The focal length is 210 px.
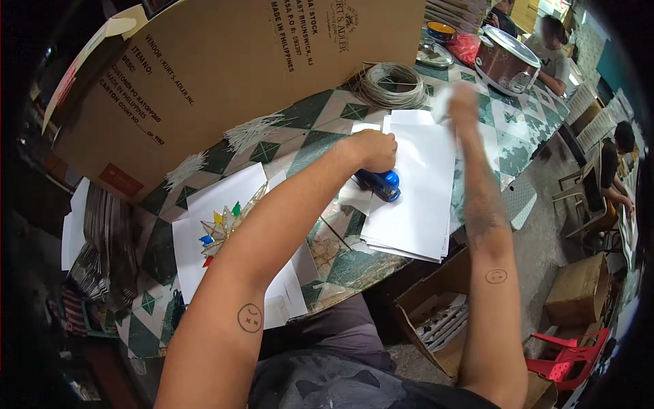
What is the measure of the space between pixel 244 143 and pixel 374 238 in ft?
1.308

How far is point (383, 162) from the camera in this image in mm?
343

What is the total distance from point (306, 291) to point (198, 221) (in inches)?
12.00

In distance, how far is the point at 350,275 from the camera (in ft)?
1.224

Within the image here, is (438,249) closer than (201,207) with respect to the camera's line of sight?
Yes

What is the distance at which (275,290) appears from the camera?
0.371 meters

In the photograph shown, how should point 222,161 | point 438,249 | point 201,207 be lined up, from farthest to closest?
point 222,161, point 201,207, point 438,249

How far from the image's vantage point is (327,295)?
360 millimetres

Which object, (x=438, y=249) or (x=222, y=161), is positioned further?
(x=222, y=161)

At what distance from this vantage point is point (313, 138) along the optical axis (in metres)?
0.498

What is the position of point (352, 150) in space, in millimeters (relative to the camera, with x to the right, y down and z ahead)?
(30, -75, 316)

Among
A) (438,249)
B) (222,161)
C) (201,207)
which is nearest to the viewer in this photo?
(438,249)

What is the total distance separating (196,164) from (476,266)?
2.295 feet

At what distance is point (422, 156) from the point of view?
1.438ft

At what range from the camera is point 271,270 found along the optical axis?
9.13 inches

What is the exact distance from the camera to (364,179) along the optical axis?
43.6cm

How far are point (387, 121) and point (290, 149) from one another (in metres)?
0.254

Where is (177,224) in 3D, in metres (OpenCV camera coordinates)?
(-0.391, 0.063, 0.420)

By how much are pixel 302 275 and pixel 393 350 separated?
0.910 meters

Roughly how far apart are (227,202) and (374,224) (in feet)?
1.081

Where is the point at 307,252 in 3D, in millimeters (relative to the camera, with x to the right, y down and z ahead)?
(-47, 97, 375)

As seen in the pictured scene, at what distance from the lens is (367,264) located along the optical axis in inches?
14.87

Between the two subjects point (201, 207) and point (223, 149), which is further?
point (223, 149)
